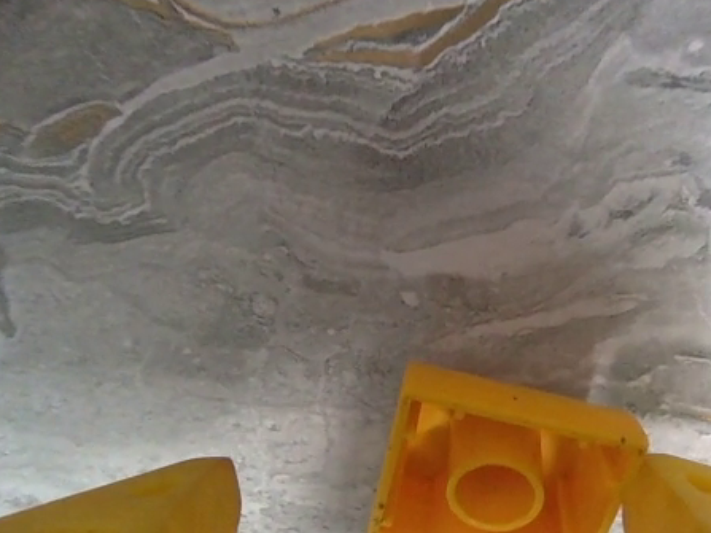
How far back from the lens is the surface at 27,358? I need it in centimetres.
12.0 cm
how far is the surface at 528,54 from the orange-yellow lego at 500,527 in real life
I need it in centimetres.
6.5 cm
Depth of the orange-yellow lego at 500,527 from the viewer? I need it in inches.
3.4 in
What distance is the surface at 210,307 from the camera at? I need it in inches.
4.2 in
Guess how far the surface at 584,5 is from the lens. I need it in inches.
3.0 in
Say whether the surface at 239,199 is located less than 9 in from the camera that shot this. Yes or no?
yes
